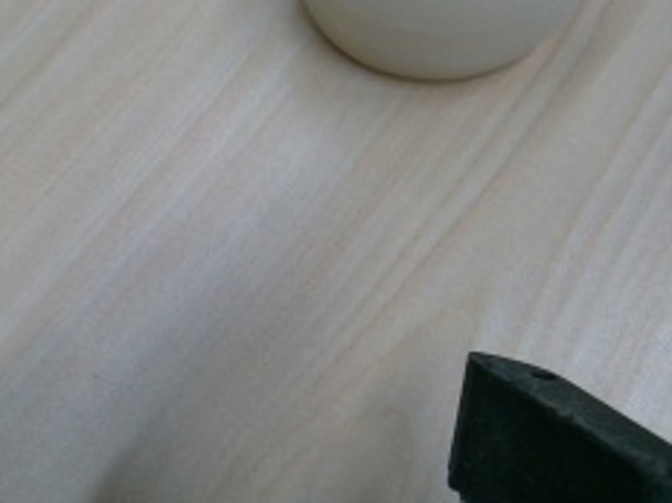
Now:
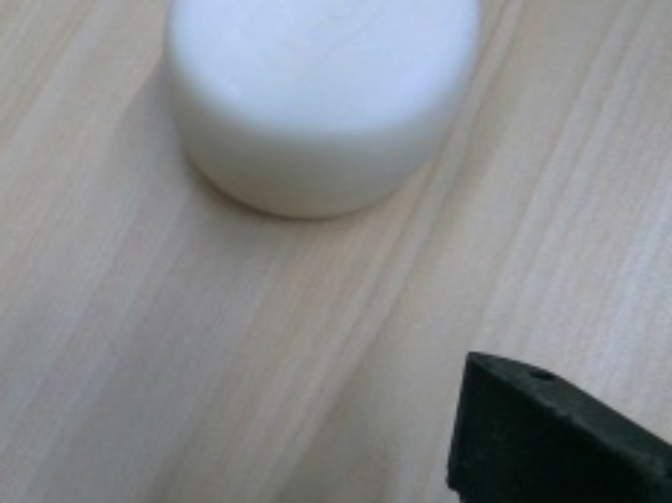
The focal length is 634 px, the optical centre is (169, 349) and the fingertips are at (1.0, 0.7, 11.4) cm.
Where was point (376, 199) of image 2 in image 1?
[497, 65]
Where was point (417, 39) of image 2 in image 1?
out of view
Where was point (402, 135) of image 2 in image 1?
out of view
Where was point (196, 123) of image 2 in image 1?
out of view
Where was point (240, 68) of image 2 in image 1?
out of view
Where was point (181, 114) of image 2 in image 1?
out of view
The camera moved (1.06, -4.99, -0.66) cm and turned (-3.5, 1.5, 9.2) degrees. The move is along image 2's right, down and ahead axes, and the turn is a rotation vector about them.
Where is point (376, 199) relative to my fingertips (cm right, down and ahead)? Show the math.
In image 1: (497, 65)
Lens distortion: small
With the camera's turn undone = (497, 65) rotated by (3.5, -1.5, -9.2) degrees = (433, -28)
Disparity in y = -28 - 199 = -227 px
Pixels from centre = -28 - 349 = -377 px
Depth = (focal length * move down - pixels from centre * move ahead) / disparity = (634 * (-4.99) - (-377) * (-0.66)) / (-227) = (-3163.66 - 248.82) / (-227) = -3412.48 / (-227) = 15.0 cm
Right of the camera = (x - centre x) * depth / focal length = (376 - 169) * 15.0 / 634 = 4.9 cm
Down from the camera = (y - centre y) * depth / focal length = (199 - 349) * 15.0 / 634 = -3.5 cm
Offset = (right, down, depth) - fingertips = (4.9, -3.5, 15.0) - (1.0, 0.7, 11.4) = (3.9, -4.2, 3.6) cm
Between the fingers? no
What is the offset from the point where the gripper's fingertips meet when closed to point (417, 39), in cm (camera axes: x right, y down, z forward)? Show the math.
In image 1: out of view, so can't triangulate
Estimated depth ≈ 12.2 cm
Right of the camera = (x - centre x) * depth / focal length = (417 - 169) * 12.2 / 634 = 4.8 cm
Down from the camera = (y - centre y) * depth / focal length = (39 - 349) * 12.2 / 634 = -6.0 cm
Offset = (right, down, depth) - fingertips = (4.8, -6.0, 12.2) - (1.0, 0.7, 11.4) = (3.8, -6.7, 0.8) cm
Between the fingers? no
